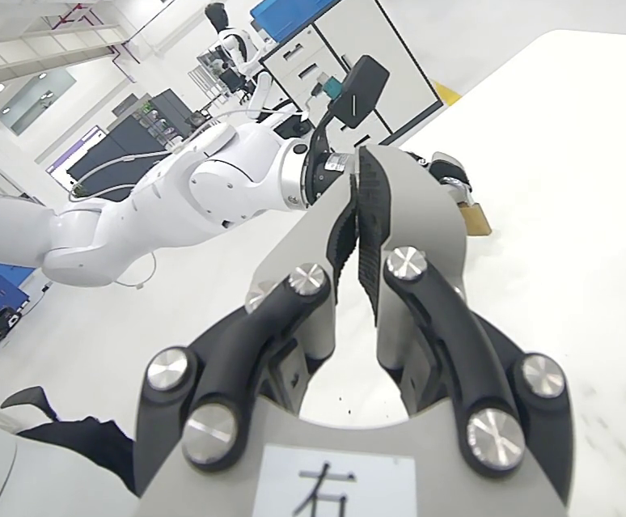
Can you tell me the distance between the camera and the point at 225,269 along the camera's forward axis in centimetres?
280.7

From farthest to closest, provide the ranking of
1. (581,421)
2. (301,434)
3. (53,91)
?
1. (53,91)
2. (581,421)
3. (301,434)

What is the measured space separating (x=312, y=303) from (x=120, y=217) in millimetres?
444

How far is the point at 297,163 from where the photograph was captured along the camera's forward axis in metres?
0.38

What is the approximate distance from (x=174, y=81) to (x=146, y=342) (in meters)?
4.74

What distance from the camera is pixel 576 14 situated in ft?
6.13

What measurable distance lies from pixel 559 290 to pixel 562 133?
0.21m

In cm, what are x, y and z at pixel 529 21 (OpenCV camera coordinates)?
(149.0, -158.7, 222.1)

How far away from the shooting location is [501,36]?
2.35m

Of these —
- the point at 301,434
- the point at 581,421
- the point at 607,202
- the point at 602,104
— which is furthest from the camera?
the point at 602,104

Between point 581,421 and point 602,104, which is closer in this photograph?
point 581,421

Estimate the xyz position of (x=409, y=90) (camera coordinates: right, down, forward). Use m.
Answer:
(0.599, -1.010, 2.149)

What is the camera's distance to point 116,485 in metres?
0.47

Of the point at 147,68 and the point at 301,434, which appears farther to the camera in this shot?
the point at 147,68

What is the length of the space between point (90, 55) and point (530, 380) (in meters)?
7.21

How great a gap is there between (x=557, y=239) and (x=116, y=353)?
3.43 metres

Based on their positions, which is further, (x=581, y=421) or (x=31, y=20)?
(x=31, y=20)

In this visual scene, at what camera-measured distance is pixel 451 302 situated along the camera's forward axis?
8.1 cm

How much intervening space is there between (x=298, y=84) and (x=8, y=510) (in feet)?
7.06

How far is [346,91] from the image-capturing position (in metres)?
0.29

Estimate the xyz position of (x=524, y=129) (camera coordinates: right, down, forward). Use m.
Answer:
(0.269, -0.159, 0.442)

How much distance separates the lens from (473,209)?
1.247 ft

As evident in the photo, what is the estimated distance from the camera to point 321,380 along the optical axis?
44.8cm
